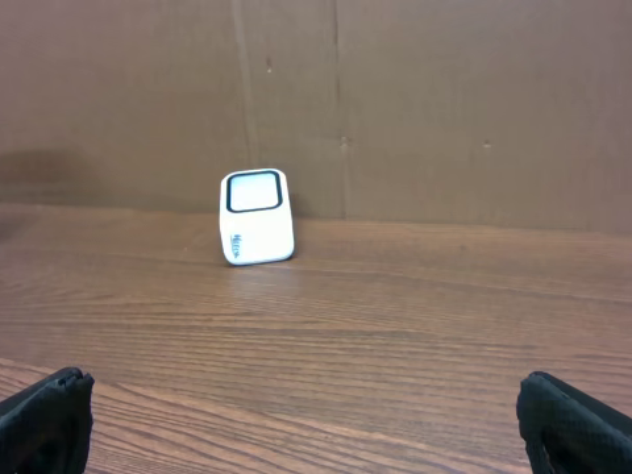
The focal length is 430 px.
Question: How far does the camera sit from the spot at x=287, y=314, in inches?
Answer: around 17in

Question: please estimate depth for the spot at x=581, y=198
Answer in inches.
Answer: around 22in

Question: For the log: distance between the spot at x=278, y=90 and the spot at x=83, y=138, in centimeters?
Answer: around 39cm

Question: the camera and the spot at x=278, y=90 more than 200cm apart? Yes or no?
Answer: no

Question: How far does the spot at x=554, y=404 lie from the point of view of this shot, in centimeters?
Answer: around 8cm

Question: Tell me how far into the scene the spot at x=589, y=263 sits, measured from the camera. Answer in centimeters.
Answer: around 49cm

